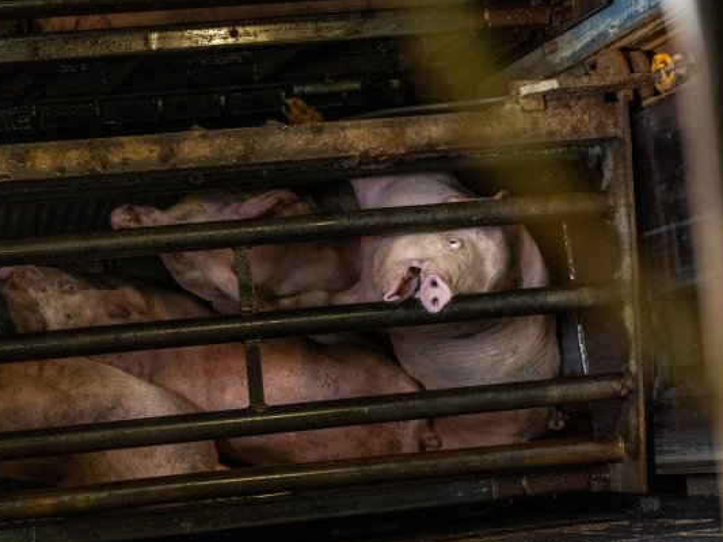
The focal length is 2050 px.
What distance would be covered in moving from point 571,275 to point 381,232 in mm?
936

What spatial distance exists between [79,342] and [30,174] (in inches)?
14.0

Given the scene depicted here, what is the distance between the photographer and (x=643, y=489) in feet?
14.9

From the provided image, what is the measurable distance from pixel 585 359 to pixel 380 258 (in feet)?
2.68

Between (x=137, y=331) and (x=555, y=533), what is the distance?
37.5 inches

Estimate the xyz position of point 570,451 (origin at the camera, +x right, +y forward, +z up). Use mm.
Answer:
(464, 4562, -403)

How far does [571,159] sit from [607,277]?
0.95 feet

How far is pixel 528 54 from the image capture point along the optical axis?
5.65 meters

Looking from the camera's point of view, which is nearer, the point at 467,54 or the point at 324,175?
the point at 324,175

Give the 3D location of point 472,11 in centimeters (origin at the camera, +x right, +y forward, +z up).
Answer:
(29, 534, 68)

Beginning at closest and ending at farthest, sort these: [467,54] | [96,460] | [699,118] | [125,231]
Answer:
[699,118] → [125,231] → [96,460] → [467,54]

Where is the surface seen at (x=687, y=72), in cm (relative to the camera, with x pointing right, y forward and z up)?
(68, 430, 42)

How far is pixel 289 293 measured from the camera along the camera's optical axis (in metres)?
5.64

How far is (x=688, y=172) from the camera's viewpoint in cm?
440

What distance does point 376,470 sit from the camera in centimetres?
434

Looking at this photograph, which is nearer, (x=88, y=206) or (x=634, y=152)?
(x=634, y=152)

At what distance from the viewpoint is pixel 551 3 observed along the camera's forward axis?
5.23 meters

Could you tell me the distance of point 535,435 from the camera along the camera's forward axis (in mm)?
5621

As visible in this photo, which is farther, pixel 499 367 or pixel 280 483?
pixel 499 367

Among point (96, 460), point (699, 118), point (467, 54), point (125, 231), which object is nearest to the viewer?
point (699, 118)

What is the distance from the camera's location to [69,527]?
4.69 meters

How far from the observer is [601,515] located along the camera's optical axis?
4809mm

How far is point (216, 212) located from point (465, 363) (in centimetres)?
80
